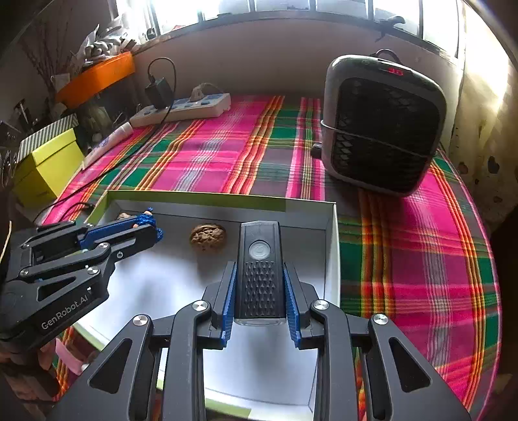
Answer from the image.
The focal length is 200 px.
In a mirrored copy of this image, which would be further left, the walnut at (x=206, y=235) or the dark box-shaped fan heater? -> the dark box-shaped fan heater
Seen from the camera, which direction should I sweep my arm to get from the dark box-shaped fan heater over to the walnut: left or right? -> left
